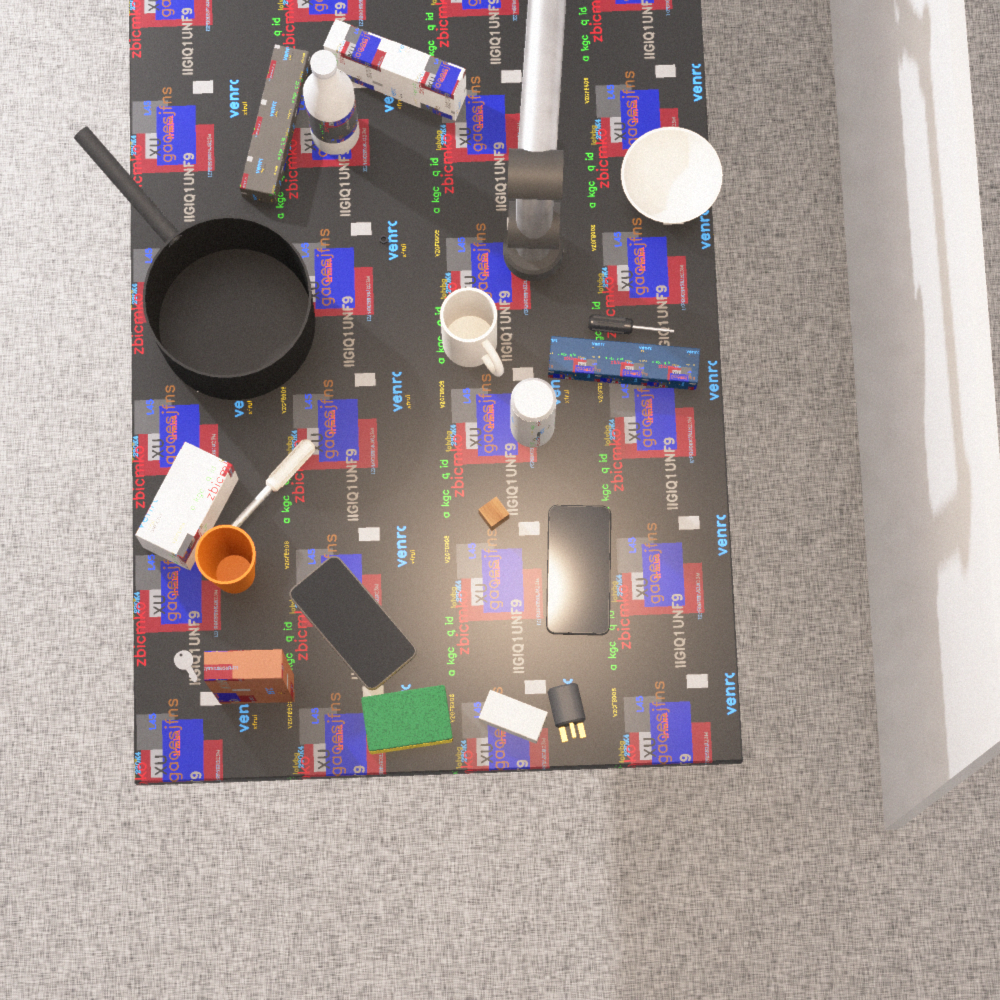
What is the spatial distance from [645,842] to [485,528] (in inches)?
34.20

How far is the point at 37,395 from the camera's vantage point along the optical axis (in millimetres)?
4176

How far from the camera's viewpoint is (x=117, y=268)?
4.220 metres

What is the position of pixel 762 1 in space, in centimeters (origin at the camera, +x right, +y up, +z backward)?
(40.9, 77.6, -431.3)

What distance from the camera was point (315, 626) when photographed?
10.810ft

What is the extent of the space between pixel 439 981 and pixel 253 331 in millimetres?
1103

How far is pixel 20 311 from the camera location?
420.5 centimetres

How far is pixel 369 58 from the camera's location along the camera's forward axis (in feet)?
11.040

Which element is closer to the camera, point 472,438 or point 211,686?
point 211,686

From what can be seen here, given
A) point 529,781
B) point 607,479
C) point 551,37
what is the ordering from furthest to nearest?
1. point 529,781
2. point 607,479
3. point 551,37

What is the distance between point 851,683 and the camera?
407.7 cm

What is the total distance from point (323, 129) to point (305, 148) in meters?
0.091

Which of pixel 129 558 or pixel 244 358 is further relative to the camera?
pixel 129 558

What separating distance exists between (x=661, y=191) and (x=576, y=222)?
112mm

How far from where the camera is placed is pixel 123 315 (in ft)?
13.790

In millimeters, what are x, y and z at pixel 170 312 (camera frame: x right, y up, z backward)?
(-403, 229, -3384)

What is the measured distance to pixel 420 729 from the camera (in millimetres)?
3242
